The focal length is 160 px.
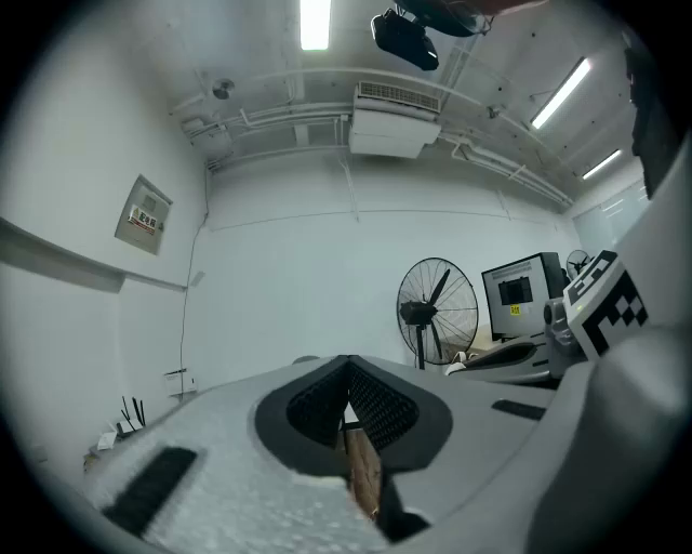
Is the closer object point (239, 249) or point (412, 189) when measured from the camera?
point (239, 249)

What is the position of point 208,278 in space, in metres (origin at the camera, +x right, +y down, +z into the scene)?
(-1.457, 0.029, 1.414)

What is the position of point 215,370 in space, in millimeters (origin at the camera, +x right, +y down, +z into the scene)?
(-1264, 913, 1190)

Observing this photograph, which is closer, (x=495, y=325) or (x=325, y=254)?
(x=495, y=325)

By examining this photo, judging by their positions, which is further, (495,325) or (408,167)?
(408,167)

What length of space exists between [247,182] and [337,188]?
3.920ft

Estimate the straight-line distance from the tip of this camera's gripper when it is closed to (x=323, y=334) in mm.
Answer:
1388

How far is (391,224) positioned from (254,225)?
1.523 m

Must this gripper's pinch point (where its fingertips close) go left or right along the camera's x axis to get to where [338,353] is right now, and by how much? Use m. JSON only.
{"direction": "left", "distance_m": 0.080}

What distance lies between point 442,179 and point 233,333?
10.896ft

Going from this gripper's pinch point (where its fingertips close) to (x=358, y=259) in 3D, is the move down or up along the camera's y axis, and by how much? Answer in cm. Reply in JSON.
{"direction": "up", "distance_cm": 22.0}

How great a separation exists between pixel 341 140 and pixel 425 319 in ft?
7.711

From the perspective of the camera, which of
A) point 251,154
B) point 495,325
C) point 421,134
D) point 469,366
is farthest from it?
point 251,154

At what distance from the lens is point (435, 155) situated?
221.3 cm

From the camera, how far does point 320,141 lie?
1855 millimetres

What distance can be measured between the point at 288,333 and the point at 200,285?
110.3 centimetres

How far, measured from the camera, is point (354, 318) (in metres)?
1.460

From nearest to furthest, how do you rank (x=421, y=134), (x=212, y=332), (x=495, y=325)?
(x=495, y=325) < (x=212, y=332) < (x=421, y=134)

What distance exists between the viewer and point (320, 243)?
1619 mm

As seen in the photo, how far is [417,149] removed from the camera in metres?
1.719

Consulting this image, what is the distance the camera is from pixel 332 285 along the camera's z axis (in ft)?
4.992

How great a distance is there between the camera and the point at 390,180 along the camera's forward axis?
6.361ft

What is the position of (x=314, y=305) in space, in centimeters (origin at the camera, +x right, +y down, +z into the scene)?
(-30.1, 27.2, 145.8)

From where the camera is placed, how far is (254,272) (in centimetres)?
148.4

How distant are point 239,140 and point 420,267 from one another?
2604mm

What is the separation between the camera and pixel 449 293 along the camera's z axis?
1.024 metres

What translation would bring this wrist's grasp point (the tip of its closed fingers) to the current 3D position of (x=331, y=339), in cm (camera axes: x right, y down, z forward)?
(-14.8, 51.1, 128.3)
